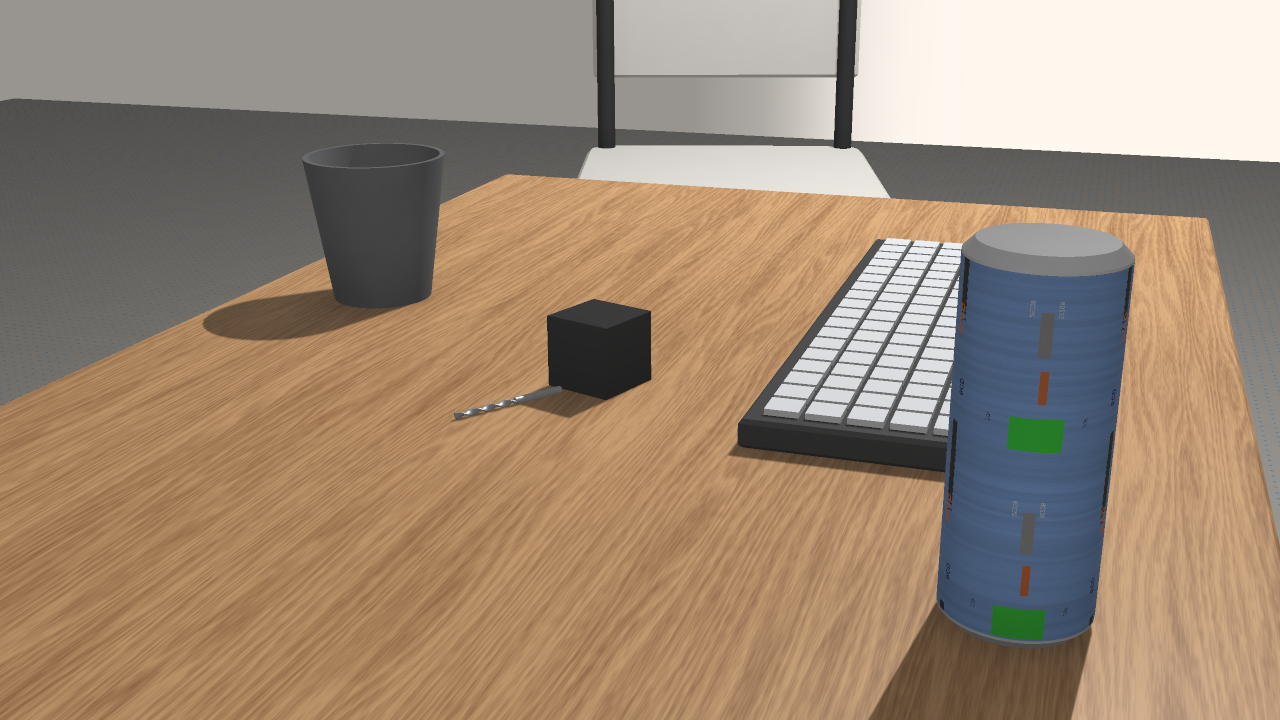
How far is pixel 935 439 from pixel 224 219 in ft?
11.43

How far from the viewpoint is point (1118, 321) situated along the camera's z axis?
42.6 centimetres

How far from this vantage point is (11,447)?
0.63 m

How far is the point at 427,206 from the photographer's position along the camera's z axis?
82.9 cm

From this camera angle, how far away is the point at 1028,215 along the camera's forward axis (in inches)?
41.97

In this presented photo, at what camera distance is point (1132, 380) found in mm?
708

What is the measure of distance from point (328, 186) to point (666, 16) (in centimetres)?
144.9

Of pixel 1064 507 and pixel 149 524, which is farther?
pixel 149 524

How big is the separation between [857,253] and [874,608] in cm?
50.4

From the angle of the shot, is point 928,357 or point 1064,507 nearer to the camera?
point 1064,507

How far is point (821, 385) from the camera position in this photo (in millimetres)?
663

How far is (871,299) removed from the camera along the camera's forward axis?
790 mm

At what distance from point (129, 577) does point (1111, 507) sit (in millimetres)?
385

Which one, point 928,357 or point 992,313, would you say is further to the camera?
point 928,357

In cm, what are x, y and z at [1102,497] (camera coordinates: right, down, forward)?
(15.0, 4.4, 44.7)

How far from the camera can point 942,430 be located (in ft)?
1.97

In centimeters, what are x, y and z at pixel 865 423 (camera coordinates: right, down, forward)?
(10.0, 2.8, 61.1)

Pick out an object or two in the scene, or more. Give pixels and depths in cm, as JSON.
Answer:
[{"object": "can", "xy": [1032, 430], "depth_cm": 43.1}, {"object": "cup", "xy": [377, 219], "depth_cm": 81.2}]
